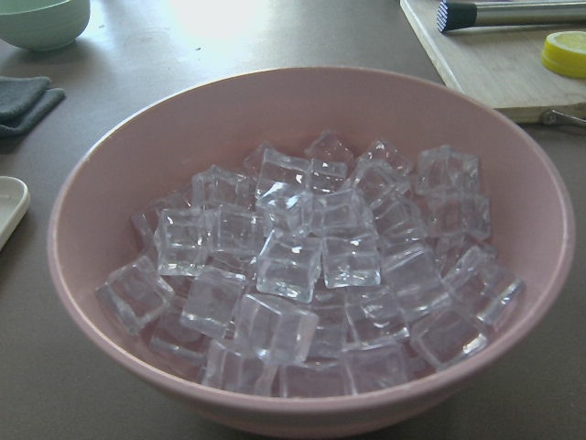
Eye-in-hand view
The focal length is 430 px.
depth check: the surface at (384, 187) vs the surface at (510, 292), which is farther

surface at (384, 187)

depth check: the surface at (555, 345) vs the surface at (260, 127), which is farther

surface at (260, 127)

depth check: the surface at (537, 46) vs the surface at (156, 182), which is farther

surface at (537, 46)

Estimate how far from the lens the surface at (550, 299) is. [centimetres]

12.7

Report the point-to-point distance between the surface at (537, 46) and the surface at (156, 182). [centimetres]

42.6

